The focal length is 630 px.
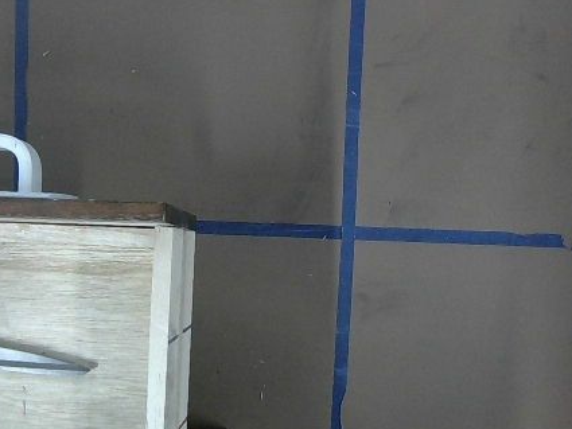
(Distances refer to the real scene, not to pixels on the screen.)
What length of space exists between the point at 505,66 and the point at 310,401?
277mm

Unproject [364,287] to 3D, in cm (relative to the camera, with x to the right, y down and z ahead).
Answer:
(5.7, 5.3, 45.4)

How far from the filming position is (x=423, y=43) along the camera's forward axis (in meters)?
0.444

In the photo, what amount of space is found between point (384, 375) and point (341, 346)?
3.9 centimetres

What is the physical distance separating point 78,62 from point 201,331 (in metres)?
0.215

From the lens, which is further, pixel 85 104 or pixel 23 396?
pixel 85 104

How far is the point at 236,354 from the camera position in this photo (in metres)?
0.460

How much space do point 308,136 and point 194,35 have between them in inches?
4.25

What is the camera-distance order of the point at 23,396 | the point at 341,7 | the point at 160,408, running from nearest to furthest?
the point at 160,408
the point at 23,396
the point at 341,7

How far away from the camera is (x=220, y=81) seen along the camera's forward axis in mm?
450

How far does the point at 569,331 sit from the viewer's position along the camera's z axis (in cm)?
45.1

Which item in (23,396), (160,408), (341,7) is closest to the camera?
(160,408)

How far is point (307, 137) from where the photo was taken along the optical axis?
0.450 meters

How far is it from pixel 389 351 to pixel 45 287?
24.6 cm

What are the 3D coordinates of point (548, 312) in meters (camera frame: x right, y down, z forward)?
(0.189, 0.071, 0.451)

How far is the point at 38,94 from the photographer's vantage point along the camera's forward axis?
1.490ft

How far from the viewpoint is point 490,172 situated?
44.7 centimetres

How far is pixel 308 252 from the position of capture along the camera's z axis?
1.490ft

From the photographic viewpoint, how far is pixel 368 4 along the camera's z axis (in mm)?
444

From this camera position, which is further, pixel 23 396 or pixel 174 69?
pixel 174 69

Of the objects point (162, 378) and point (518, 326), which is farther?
point (518, 326)

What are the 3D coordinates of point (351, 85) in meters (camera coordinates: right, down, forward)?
(0.046, -0.091, 0.447)

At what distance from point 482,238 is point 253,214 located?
0.165 meters
